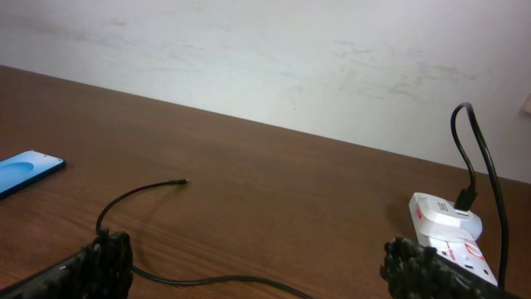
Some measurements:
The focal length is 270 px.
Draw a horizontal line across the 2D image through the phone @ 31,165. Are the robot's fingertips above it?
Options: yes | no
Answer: no
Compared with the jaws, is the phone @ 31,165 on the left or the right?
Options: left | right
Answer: left
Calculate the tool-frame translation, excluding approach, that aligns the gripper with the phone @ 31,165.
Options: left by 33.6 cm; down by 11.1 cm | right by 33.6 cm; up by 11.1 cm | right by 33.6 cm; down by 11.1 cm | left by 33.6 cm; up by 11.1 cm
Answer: left by 33.6 cm; down by 11.1 cm
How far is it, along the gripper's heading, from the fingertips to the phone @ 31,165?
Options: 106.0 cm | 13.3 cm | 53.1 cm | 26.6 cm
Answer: 26.6 cm
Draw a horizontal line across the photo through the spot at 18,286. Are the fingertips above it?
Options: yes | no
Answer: yes
